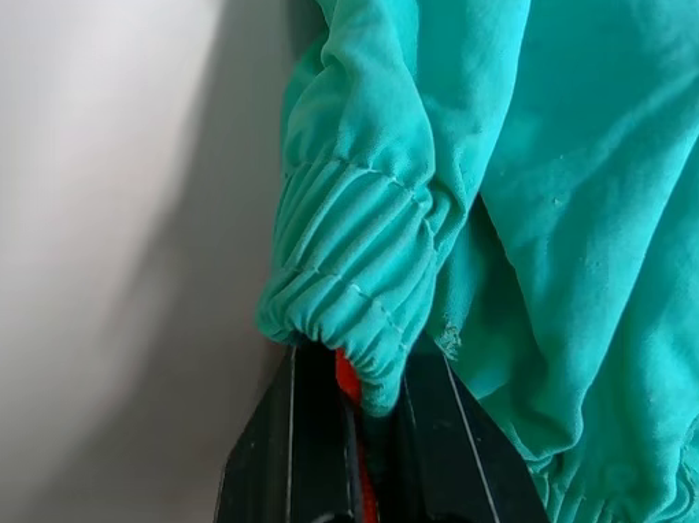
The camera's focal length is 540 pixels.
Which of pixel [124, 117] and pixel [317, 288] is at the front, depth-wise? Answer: Pixel [317, 288].
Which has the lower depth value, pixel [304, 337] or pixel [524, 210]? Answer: Pixel [304, 337].
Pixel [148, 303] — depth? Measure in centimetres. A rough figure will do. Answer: 9 centimeters.
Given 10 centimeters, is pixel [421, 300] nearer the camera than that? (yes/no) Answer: Yes.
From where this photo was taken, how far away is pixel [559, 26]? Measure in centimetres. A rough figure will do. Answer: 10 centimeters.
